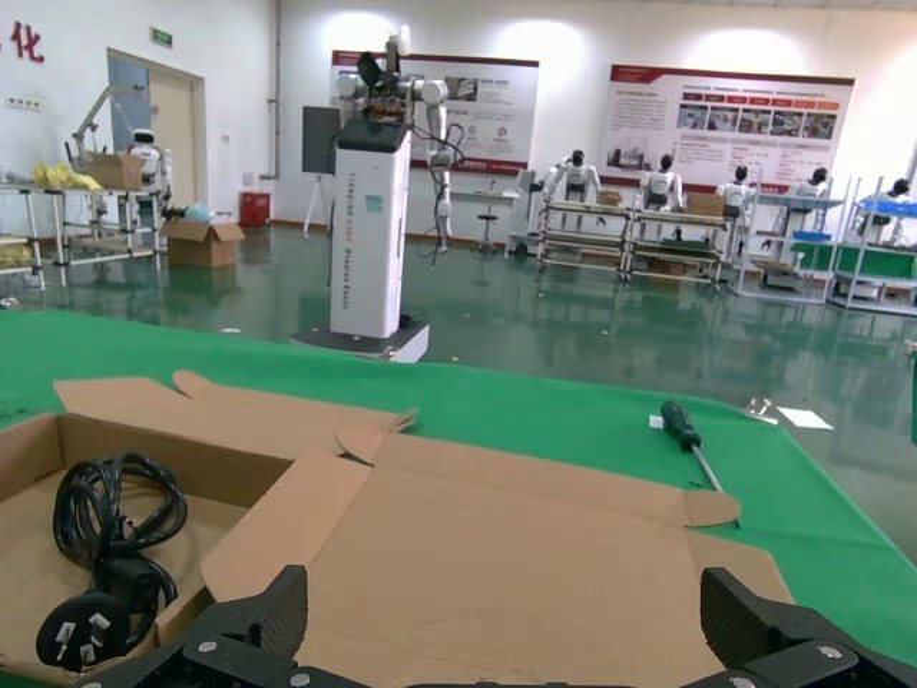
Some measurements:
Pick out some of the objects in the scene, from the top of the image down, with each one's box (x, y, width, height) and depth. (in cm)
1. green exit sign: [150, 27, 23, 22], 565.9 cm
2. white robot: [294, 27, 169, 336], 257.5 cm
3. humanoid robot: [125, 129, 48, 89], 507.4 cm
4. white robot: [544, 149, 56, 82], 634.3 cm
5. brown cardboard box: [86, 153, 57, 38], 451.4 cm
6. humanoid robot: [636, 155, 47, 84], 602.6 cm
7. yellow plastic bag: [33, 162, 70, 30], 397.1 cm
8. humanoid robot: [705, 165, 46, 90], 572.0 cm
9. metal rack: [729, 182, 121, 122], 573.1 cm
10. metal rack: [0, 185, 162, 102], 464.0 cm
11. metal rack: [0, 185, 46, 106], 395.4 cm
12. brown cardboard box: [596, 189, 27, 17], 633.7 cm
13. red bin: [239, 192, 32, 36], 702.9 cm
14. brown cardboard box: [686, 192, 39, 26], 587.7 cm
15. brown cardboard box: [162, 219, 83, 48], 511.5 cm
16. open cardboard box: [0, 371, 789, 316], 33.7 cm
17. screwdriver: [661, 401, 63, 92], 65.1 cm
18. black power cable: [53, 453, 135, 199], 37.8 cm

